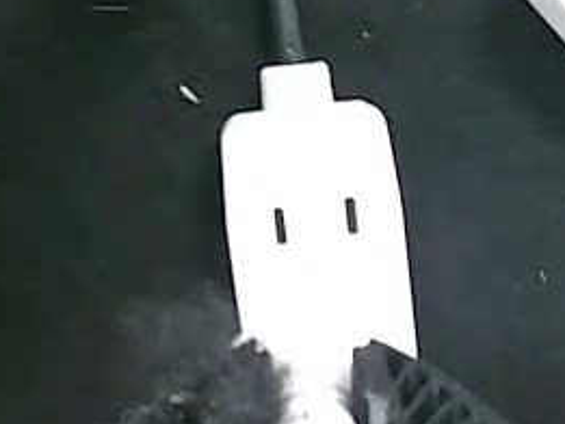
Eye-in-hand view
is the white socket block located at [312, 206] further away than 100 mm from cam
yep
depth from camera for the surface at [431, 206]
180 mm
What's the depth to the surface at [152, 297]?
181 mm
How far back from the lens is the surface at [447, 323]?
184 mm
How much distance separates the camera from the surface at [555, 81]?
176 mm
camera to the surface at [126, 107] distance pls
174 mm
